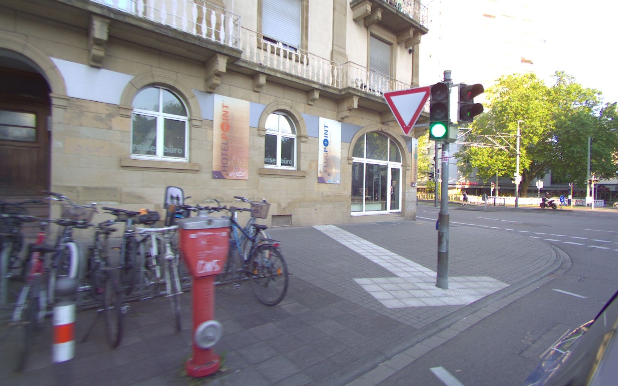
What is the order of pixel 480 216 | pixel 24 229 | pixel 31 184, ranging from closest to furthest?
pixel 24 229, pixel 31 184, pixel 480 216

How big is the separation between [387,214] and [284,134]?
590 cm

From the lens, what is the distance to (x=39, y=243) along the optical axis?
106 inches

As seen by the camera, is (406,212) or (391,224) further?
(406,212)

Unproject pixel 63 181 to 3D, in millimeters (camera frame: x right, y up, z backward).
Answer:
(-4975, 161, -6590)

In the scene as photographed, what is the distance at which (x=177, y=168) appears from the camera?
7993 millimetres

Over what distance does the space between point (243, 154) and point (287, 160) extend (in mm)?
1785

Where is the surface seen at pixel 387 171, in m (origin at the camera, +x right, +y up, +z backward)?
(3.60, 0.73, -13.88)

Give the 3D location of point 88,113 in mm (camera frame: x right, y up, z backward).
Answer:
(-4613, 1564, -6819)

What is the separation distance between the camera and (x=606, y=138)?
46582 mm

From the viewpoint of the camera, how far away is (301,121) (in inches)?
415

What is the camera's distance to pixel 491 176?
62.2 metres

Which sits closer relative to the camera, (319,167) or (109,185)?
(109,185)

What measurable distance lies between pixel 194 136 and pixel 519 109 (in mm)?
53521

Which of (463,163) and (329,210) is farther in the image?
(463,163)

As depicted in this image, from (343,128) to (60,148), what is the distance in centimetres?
843

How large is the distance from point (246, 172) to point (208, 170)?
3.81ft

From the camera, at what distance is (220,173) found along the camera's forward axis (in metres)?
8.74

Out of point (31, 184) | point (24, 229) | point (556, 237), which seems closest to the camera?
point (24, 229)

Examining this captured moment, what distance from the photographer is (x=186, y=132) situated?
27.7 ft

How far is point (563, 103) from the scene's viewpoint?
5540 cm

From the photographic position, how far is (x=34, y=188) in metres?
8.41

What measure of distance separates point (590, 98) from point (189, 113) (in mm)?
64413
